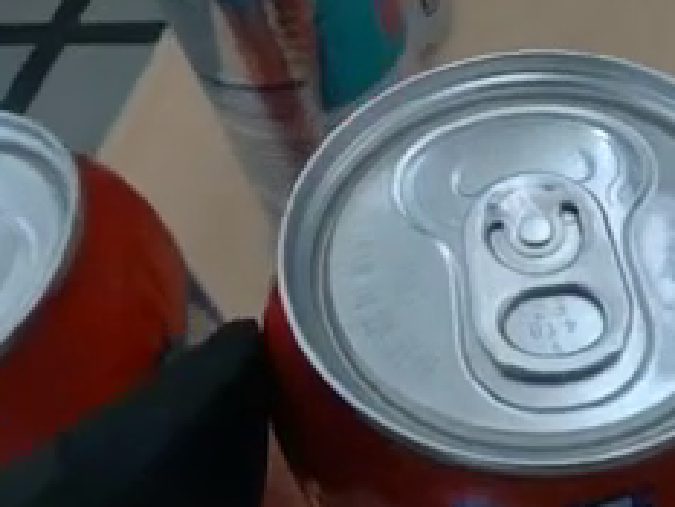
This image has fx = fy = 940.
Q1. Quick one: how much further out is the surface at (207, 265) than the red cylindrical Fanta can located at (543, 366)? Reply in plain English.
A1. My estimate is 0.197 m.

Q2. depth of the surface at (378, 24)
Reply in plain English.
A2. I'd estimate 0.205 m.

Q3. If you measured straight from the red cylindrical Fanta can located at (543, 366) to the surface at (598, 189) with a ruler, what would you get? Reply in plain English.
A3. 0.022 m

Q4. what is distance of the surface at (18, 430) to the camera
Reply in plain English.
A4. Its depth is about 0.141 m.

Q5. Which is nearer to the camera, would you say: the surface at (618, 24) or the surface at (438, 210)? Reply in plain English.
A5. The surface at (438, 210), by the look of it.

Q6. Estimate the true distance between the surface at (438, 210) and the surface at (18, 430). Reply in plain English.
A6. Roughly 0.075 m.

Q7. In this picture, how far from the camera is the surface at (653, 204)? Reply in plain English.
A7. Around 0.095 m.

